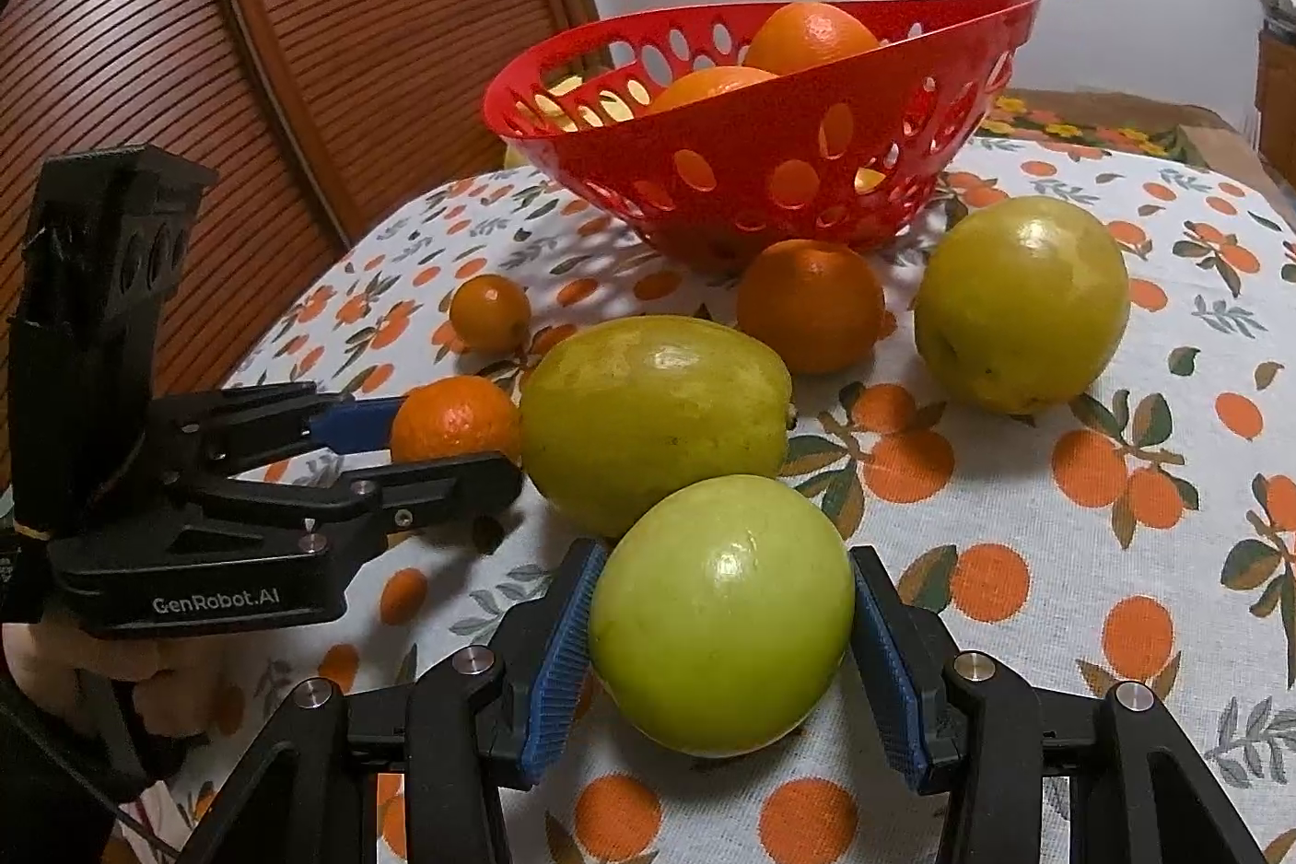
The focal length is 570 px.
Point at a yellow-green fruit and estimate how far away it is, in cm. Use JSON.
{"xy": [636, 408], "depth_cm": 12.1}
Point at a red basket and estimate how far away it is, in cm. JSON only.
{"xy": [714, 180], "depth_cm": 16.4}
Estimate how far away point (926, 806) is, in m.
0.092
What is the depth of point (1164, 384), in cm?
14.8
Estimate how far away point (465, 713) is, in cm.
6.5
